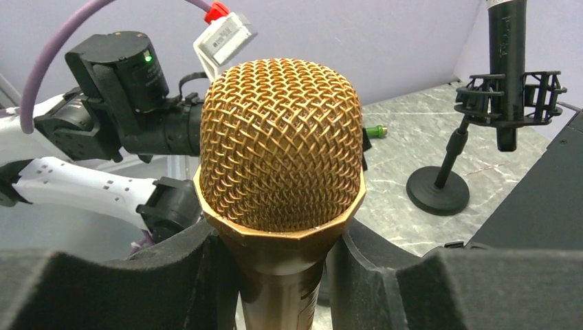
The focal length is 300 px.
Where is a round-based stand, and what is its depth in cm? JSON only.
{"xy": [442, 202], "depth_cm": 53.0}
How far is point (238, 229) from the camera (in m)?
0.076
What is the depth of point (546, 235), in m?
0.293
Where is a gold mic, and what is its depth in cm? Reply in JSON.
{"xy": [280, 178], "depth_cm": 7.0}
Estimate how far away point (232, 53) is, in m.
0.257
